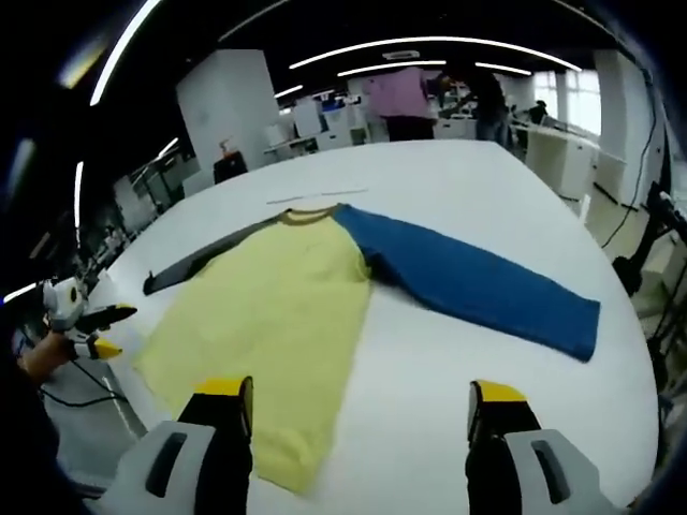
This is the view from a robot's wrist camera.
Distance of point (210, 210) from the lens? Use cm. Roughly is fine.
Looks like 73 centimeters.

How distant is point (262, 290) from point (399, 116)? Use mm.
Estimated: 1595 millimeters.

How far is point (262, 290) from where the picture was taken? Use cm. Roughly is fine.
About 28 centimeters from the camera.

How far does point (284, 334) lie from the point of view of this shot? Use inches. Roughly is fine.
I'd estimate 9 inches.

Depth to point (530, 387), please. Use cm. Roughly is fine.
Roughly 13 centimeters.

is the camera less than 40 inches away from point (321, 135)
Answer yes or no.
no

